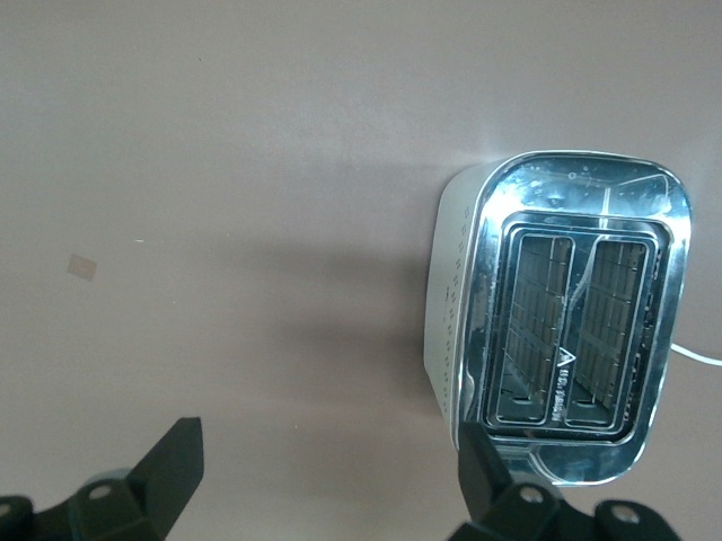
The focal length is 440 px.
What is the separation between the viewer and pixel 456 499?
54.0cm

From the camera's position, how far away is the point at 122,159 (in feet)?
1.529

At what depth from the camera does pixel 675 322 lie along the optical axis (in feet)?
1.029

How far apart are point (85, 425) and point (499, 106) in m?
0.601

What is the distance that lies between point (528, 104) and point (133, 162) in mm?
425

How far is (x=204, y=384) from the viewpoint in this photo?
511 millimetres

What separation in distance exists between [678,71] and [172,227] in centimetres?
56.4

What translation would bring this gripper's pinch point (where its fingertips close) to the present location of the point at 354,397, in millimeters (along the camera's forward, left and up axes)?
(351, 0, -88)

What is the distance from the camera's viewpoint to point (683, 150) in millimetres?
466

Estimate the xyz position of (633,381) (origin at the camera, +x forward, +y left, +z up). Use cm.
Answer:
(32.3, -20.1, -8.2)

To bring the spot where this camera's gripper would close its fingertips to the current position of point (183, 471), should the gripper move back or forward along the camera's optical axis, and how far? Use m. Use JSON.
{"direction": "back", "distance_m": 0.029}

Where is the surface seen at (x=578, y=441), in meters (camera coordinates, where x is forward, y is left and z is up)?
(0.325, -0.161, -0.127)

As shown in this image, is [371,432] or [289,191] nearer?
[289,191]

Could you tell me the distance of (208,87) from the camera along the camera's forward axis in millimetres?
453

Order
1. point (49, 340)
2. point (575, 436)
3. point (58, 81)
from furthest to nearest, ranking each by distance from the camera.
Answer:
1. point (49, 340)
2. point (58, 81)
3. point (575, 436)

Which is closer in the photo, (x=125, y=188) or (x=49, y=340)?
(x=125, y=188)

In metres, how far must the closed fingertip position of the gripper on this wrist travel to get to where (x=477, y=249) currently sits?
0.183

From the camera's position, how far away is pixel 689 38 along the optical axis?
44.6 cm

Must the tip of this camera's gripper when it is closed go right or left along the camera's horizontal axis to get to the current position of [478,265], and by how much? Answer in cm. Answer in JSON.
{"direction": "right", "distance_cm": 9.1}

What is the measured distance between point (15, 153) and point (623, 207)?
0.582 metres

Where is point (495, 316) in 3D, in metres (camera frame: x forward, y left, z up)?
(0.307, -0.093, -0.031)

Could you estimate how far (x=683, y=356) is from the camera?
0.509m

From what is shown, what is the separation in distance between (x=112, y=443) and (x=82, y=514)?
0.513m

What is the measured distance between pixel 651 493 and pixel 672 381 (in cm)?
14.8

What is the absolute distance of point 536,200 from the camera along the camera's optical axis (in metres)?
0.294

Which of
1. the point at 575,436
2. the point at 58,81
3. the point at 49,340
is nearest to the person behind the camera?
the point at 575,436
